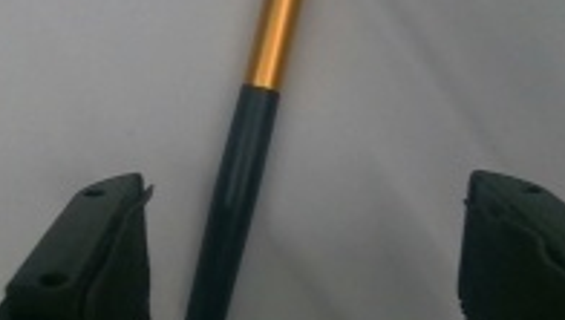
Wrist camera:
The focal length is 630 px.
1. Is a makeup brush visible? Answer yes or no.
Yes.
